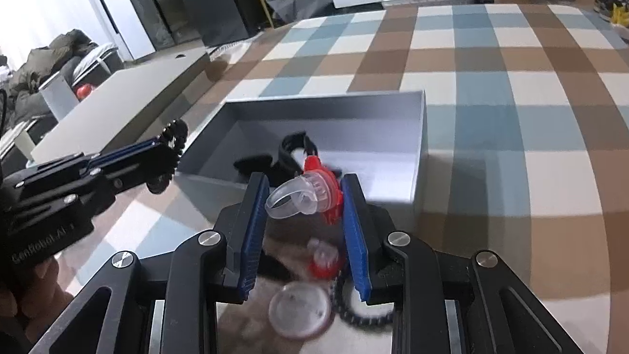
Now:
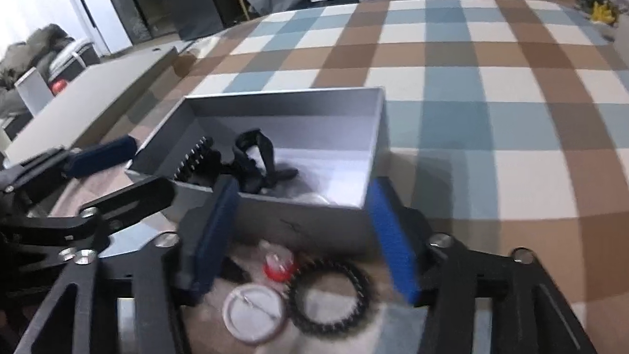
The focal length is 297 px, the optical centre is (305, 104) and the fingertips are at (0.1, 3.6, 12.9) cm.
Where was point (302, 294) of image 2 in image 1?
[348, 290]
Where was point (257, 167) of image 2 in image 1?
[301, 169]
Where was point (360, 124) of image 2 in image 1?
[405, 127]
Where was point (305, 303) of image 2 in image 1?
[351, 299]
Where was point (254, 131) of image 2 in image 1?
[300, 134]
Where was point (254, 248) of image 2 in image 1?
[301, 247]
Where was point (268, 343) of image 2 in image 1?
[314, 339]
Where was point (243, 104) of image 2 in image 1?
[285, 108]
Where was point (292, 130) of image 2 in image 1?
[336, 132]
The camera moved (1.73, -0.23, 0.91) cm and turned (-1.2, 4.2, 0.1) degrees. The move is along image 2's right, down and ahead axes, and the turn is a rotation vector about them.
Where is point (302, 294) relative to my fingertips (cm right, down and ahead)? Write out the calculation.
Match in image 1: (348, 290)
Lens distortion: too large to triangulate
Estimated depth ≈ 15.5 cm
Right of the camera ≈ -0.2 cm
Down from the camera ≈ 11.7 cm
From the fingertips = (right, down, depth) - fingertips = (-0.2, 11.7, 15.5) - (0.1, 3.6, 12.9) = (-0.3, 8.1, 2.6) cm
If I closed now, would that point be between the fingertips? no
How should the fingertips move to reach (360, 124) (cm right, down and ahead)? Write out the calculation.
Match in image 1: (405, 127)
Lens distortion: too large to triangulate
Estimated depth ≈ 22.2 cm
Right of the camera = (x - centre x) · depth / focal length = (360 - 305) · 22.2 / 297 = 4.1 cm
Down from the camera = (y - centre y) · depth / focal length = (124 - 104) · 22.2 / 297 = 1.5 cm
From the fingertips = (right, down, depth) - fingertips = (4.1, 1.5, 22.2) - (0.1, 3.6, 12.9) = (4.0, -2.1, 9.3) cm
If I closed now, would that point be between the fingertips? no
